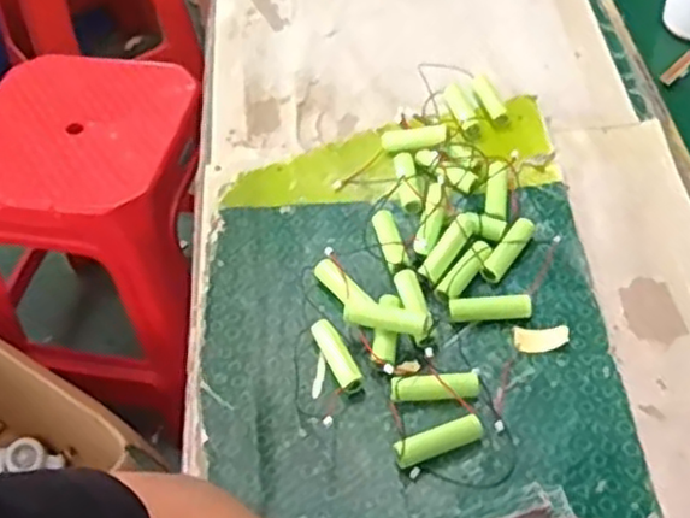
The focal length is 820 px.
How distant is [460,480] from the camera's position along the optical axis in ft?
1.437

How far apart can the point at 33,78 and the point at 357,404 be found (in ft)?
2.781

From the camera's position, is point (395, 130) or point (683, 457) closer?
point (683, 457)

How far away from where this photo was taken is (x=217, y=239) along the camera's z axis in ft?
1.846

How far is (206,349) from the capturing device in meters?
0.498

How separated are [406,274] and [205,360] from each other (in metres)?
0.137

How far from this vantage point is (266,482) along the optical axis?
1.447 ft

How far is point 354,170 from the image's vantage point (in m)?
0.601

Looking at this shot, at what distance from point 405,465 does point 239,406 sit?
0.104m

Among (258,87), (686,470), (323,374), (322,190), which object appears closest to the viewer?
(686,470)

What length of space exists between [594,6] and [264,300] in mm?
408

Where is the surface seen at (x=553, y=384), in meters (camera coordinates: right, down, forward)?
(0.120, 0.073, 0.476)

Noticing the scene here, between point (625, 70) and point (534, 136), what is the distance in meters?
0.102

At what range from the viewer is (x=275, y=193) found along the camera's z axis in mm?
593

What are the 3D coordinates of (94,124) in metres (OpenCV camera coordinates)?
(-0.339, -0.181, 1.109)

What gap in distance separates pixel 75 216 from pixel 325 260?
0.570 metres

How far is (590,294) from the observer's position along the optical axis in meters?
0.515

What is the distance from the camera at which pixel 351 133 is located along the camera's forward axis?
25.24 inches

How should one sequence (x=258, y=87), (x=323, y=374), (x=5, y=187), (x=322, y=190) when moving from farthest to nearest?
(x=5, y=187) > (x=258, y=87) > (x=322, y=190) > (x=323, y=374)

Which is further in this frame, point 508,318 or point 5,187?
point 5,187

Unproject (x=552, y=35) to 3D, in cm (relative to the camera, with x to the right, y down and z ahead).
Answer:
(17.0, -18.3, 69.4)

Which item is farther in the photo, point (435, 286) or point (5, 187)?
point (5, 187)

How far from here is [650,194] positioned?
1.880 feet
